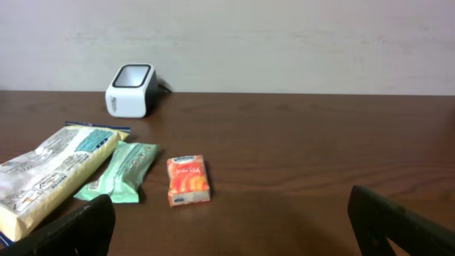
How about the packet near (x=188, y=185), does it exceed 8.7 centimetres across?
No
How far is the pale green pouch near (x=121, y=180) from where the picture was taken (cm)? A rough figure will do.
29 centimetres
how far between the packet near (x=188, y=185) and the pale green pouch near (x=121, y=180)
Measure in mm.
87 millimetres
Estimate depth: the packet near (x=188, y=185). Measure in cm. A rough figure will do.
29 centimetres
